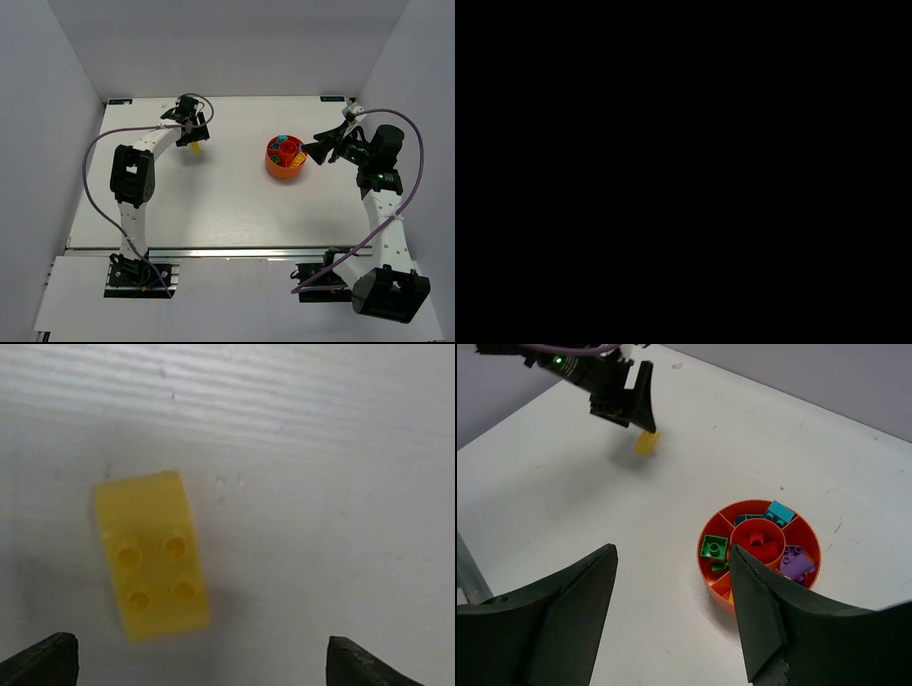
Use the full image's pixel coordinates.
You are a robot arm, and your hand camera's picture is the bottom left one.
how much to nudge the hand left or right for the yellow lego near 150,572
Left by 18 millimeters.
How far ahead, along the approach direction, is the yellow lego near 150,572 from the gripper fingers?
Around 35 millimeters.
